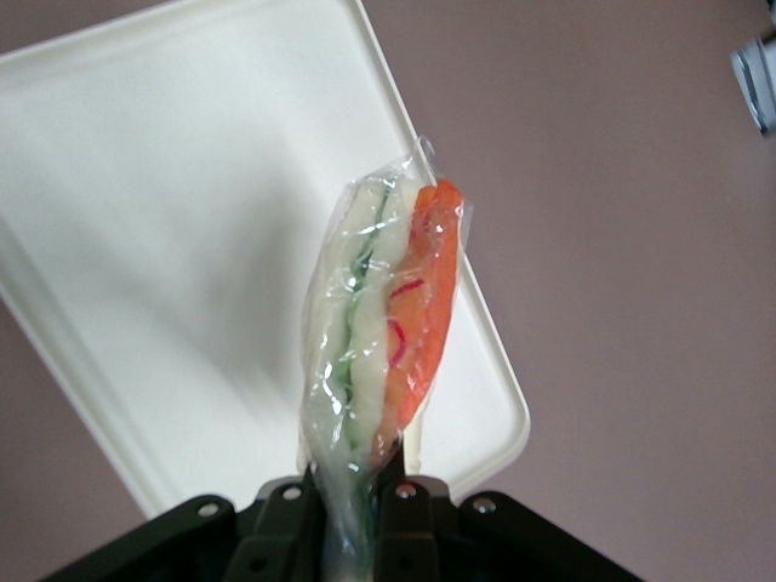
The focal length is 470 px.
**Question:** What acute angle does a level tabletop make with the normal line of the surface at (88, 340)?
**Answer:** 90°

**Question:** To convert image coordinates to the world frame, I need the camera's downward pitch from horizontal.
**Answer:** 73°

